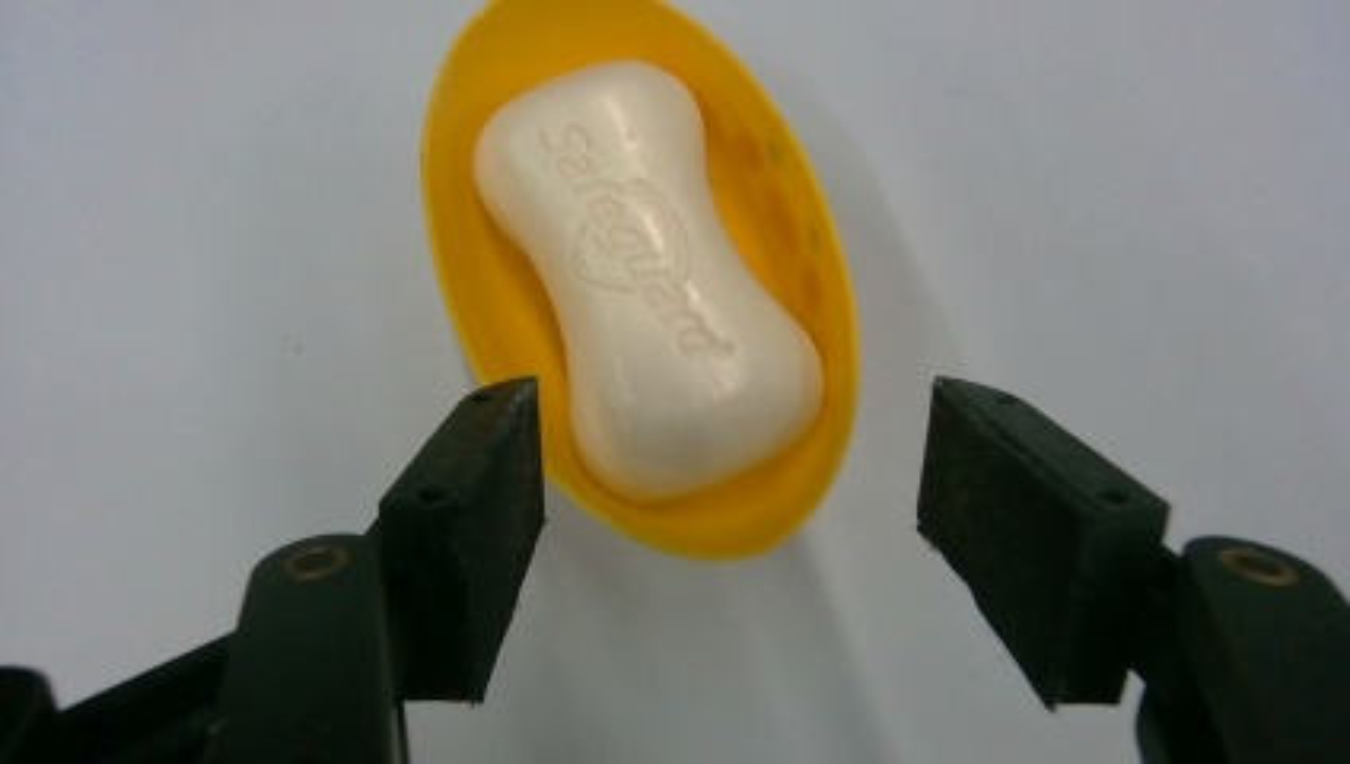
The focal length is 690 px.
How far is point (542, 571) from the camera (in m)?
0.171
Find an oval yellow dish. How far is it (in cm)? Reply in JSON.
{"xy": [501, 319], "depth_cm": 16.0}
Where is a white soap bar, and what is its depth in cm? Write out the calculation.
Position in the image: (660, 272)
Edge pixels: (563, 78), (730, 478)
Apparent size = √((730 - 563)² + (478 - 78)²) = 433 px
True size ≈ 9.8 cm
Depth = focal length · true size / apparent size = 690 · 9.8 / 433 = 15.6 cm
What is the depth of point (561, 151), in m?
0.153
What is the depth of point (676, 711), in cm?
16.4
